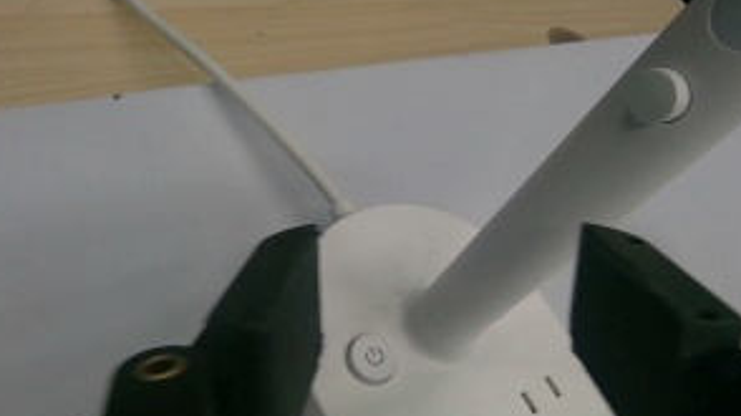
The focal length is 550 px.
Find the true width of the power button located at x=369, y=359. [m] approximately 0.014 meters
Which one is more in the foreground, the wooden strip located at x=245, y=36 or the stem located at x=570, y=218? the stem
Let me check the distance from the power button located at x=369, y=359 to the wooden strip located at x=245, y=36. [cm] approximately 21.3 centimeters
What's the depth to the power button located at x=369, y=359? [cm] approximately 16.6 centimeters
